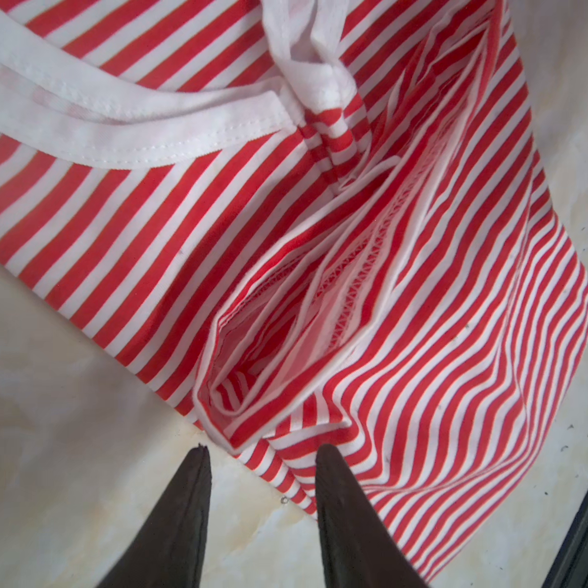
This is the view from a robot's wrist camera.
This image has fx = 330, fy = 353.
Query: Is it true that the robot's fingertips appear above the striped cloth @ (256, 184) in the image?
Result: no
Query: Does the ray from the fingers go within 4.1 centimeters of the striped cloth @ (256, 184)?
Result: no
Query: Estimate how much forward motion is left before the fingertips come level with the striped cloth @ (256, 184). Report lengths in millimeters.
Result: roughly 64 millimeters
